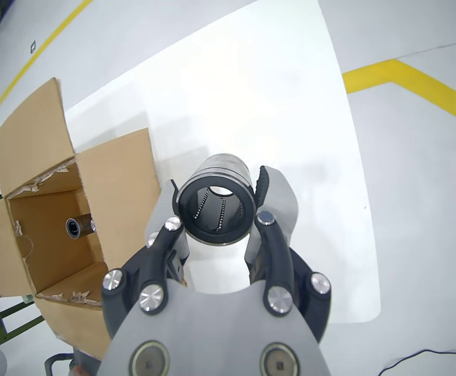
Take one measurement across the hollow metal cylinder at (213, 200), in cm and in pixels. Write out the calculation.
Physical size: about 4.7 cm
Opposite edges: (178, 208), (253, 192)
Apparent size = sqrt((253 - 178)^2 + (208 - 192)^2) = 77 px
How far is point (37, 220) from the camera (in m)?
0.38
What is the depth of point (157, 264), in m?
0.07
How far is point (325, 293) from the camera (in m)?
0.06
